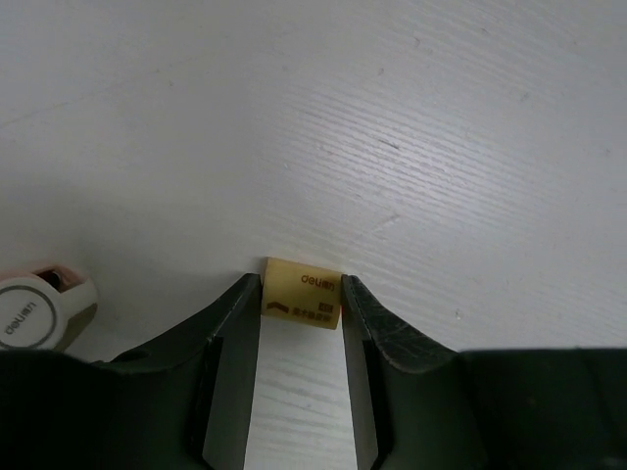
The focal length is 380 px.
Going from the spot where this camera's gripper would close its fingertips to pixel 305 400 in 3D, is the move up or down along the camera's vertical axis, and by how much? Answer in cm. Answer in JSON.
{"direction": "down", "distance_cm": 5.3}

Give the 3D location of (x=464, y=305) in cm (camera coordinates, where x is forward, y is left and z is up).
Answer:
(17.4, -6.8, -3.0)

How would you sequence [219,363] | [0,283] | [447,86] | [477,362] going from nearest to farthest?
[477,362]
[219,363]
[0,283]
[447,86]

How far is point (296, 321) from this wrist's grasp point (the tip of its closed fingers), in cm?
1.5

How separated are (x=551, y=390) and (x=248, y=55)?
0.496ft

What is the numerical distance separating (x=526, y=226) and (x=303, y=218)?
0.104 m

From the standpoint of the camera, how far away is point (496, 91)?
0.548 ft

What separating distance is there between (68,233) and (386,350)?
129 mm

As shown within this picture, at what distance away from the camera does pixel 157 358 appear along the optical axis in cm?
7.0

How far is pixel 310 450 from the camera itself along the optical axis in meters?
0.168

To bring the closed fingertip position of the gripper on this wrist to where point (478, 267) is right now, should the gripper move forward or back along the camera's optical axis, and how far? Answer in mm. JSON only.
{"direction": "forward", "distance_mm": 24}

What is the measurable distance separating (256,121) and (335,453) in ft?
0.483

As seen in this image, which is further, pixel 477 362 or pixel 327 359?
pixel 327 359

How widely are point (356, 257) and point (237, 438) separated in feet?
0.282

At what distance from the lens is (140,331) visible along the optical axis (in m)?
0.151

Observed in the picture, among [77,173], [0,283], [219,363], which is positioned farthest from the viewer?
[77,173]

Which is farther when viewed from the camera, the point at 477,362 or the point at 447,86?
the point at 447,86

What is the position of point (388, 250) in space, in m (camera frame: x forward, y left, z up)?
(0.165, -0.031, -0.004)

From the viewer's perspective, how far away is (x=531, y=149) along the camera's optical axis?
17.3 centimetres

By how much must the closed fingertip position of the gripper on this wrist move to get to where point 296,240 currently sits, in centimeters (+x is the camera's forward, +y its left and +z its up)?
(0.9, 0.2, 1.6)

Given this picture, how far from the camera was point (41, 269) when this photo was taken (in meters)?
0.133

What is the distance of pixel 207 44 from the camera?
0.145m

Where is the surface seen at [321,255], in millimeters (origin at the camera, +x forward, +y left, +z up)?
(160, -2, -6)

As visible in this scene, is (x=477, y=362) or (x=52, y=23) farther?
(x=52, y=23)

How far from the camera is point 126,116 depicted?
143 millimetres

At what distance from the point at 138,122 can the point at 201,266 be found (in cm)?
6.0

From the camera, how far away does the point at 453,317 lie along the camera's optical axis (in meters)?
0.174
